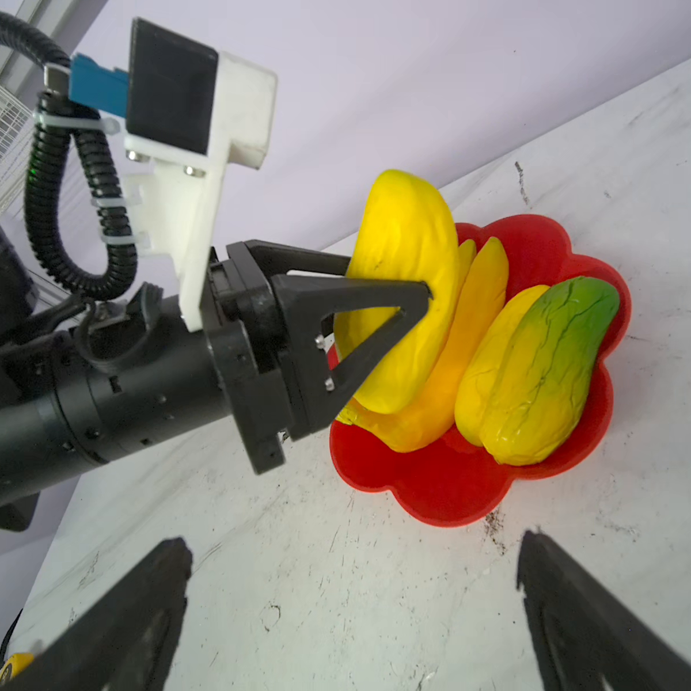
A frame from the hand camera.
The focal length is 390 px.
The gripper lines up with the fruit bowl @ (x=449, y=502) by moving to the right.
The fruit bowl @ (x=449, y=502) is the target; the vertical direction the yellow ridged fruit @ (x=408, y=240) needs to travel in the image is down.
